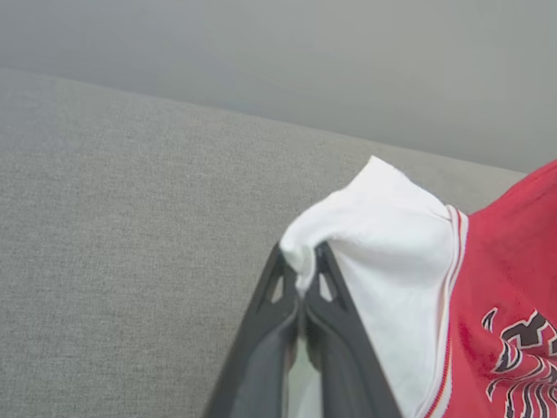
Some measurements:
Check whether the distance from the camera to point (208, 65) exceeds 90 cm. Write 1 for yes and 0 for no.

0

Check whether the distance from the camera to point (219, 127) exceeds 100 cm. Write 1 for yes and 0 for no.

0

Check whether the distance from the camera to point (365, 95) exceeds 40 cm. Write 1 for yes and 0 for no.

1

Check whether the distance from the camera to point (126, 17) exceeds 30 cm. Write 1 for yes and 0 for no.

1

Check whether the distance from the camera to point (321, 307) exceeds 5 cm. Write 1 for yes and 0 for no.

1

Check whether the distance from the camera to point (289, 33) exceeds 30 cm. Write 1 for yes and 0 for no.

1

